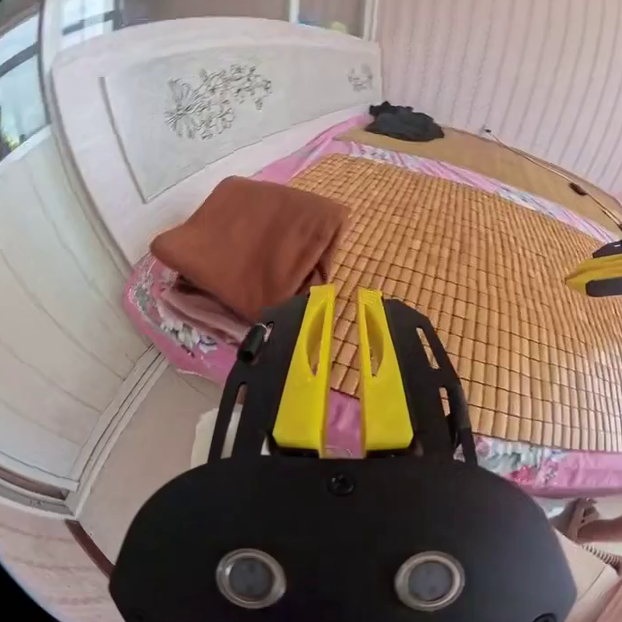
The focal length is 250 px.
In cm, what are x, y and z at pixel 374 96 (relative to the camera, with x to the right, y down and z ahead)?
(38.7, -147.4, 129.0)

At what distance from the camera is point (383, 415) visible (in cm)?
6.7

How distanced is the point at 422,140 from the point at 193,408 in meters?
1.667

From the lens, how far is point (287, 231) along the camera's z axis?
0.368 meters

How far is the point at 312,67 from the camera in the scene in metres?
0.748

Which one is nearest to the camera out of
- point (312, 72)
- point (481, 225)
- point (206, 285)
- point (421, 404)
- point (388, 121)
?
point (421, 404)

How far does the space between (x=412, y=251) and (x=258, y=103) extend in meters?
0.707

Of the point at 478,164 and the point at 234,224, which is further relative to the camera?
the point at 478,164

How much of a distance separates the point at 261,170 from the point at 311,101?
434mm

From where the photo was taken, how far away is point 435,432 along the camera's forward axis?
0.060m

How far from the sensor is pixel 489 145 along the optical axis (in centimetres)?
110.4

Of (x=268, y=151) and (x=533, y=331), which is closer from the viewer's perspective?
(x=533, y=331)

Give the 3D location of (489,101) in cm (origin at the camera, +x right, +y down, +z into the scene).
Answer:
(117.5, -143.0, 103.5)

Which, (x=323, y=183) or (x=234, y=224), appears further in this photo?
(x=323, y=183)

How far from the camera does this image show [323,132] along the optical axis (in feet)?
3.305

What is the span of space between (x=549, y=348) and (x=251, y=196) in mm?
631

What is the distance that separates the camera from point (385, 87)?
4.380 ft

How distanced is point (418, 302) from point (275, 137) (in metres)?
0.794

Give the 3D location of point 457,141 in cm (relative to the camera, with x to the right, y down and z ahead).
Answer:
(83.8, -99.0, 108.8)

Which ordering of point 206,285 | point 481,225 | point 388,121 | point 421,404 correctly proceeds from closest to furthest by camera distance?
point 421,404, point 206,285, point 481,225, point 388,121

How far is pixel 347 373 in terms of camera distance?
361 millimetres

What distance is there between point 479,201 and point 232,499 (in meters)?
0.919

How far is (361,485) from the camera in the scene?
0.048 meters
